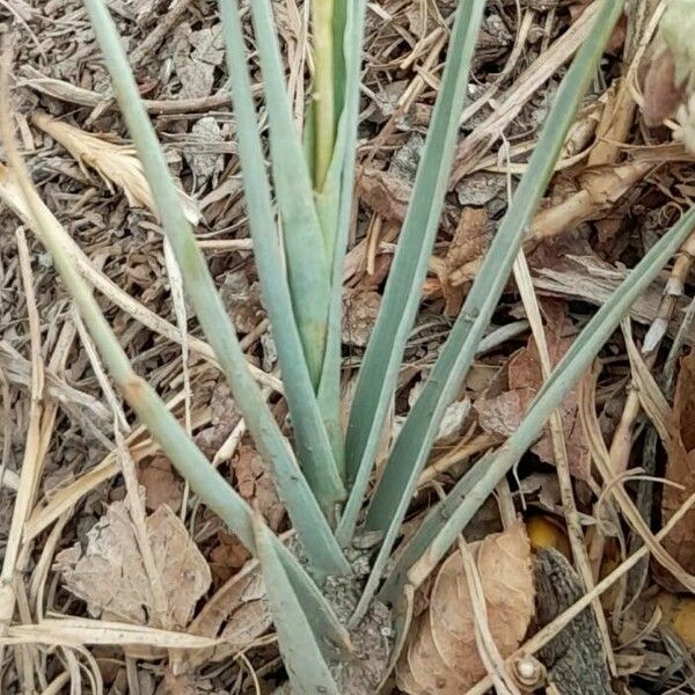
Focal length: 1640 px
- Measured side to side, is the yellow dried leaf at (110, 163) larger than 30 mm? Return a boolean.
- false
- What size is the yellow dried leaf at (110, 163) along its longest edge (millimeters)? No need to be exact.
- 71 mm
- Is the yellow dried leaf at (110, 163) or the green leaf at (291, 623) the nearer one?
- the green leaf
